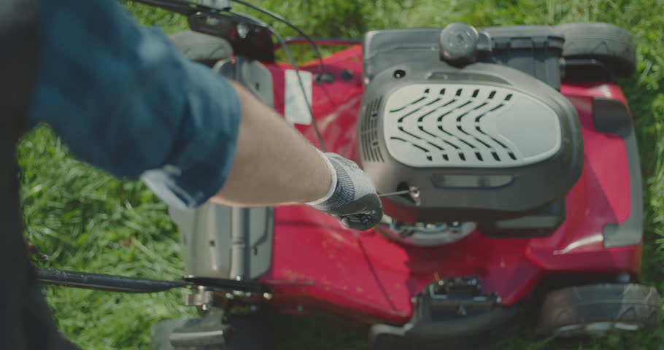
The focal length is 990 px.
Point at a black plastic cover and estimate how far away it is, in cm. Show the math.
Pixel: (498, 49)
Edge pixels: (364, 47), (561, 51)
Size in the image = √((561 − 364)² + (51 − 47)²) = 197 px
Actual size ≈ 25.0 cm
Depth = focal length × actual size ÷ size in the image = 990 × 25.0 ÷ 197 = 125.6 cm
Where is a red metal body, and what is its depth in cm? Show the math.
Pixel: (409, 270)
Edge pixels: (275, 235), (628, 211)
Size in the image = √((628 − 275)² + (235 − 211)²) = 354 px
Actual size ≈ 47.4 cm
Depth = focal length × actual size ÷ size in the image = 990 × 47.4 ÷ 354 = 132.6 cm
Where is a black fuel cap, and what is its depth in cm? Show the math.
Pixel: (459, 43)
Edge pixels: (457, 64), (460, 22)
Size in the image = √((460 − 457)² + (64 − 22)²) = 42 px
Actual size ≈ 5.2 cm
Depth = focal length × actual size ÷ size in the image = 990 × 5.2 ÷ 42 = 122.6 cm
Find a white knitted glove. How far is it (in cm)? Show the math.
Pixel: (349, 195)
Edge pixels: (327, 153), (368, 229)
Size in the image = √((368 − 327)² + (229 − 153)²) = 86 px
Actual size ≈ 9.3 cm
Depth = focal length × actual size ÷ size in the image = 990 × 9.3 ÷ 86 = 107.1 cm
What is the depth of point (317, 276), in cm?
130.8
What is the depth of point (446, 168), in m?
1.122
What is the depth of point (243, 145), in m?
0.828
